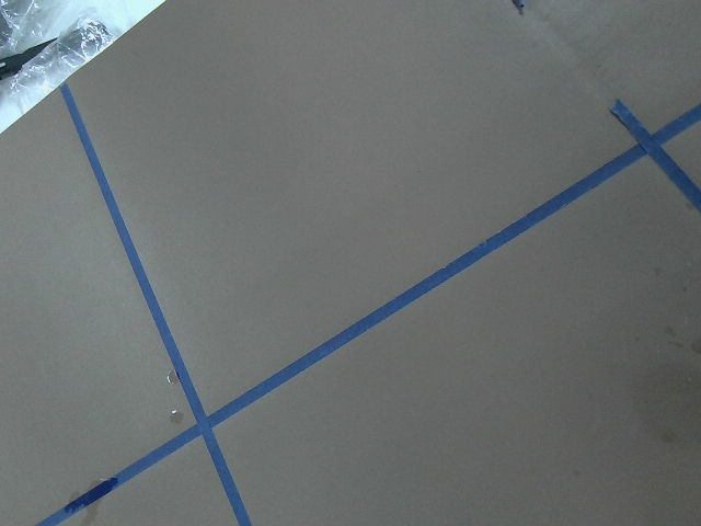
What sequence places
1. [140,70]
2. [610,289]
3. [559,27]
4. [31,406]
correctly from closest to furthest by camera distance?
1. [610,289]
2. [559,27]
3. [31,406]
4. [140,70]

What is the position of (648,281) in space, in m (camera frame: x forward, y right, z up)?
(0.344, 0.202, -0.010)

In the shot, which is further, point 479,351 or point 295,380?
point 295,380

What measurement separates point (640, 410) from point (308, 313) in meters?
0.244

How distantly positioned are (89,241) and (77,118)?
137mm

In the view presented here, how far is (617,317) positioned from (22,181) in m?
0.573

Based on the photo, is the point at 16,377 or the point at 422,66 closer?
the point at 422,66

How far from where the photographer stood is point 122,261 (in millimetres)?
477

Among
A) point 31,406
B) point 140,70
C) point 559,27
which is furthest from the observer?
point 140,70

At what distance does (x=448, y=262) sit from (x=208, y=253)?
210mm

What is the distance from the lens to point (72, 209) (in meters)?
0.506

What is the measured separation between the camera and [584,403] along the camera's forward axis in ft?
1.123

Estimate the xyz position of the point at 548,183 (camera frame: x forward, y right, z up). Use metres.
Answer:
(0.376, 0.145, 0.061)

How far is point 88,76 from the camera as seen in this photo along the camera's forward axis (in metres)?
0.534

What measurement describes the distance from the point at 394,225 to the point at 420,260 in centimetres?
3.5

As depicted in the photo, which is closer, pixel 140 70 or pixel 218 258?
pixel 218 258

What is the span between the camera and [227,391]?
0.421 meters

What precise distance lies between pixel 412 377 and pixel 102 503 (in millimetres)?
292

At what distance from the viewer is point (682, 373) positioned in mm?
328

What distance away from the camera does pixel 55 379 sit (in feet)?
1.556

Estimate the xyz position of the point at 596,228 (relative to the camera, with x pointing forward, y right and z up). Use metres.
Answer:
(0.360, 0.174, 0.026)

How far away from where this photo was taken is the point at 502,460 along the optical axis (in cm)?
35.0

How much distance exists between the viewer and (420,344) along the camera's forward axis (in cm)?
38.2
